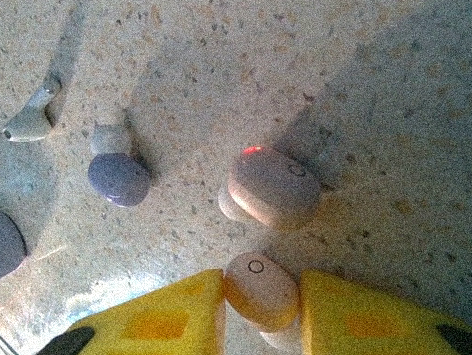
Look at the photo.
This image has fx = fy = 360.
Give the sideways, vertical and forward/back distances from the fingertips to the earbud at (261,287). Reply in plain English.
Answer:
For the jaws to reach the earbud at (261,287), they need to travel 0.0 cm to the left, 0.5 cm up and 0.4 cm back.
